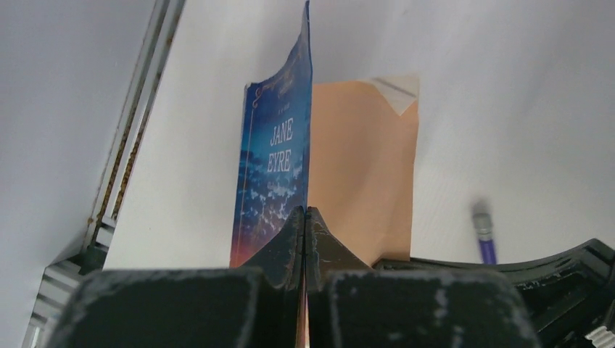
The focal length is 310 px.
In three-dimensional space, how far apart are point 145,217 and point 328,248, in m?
Looks like 0.373 m.

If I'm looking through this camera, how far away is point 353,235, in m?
0.253 m from the camera.

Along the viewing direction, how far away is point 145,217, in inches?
15.6 in.

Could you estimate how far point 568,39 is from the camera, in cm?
Depth: 31.3 cm.

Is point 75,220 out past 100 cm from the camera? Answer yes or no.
No.

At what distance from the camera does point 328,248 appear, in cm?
9.2 cm, roughly.

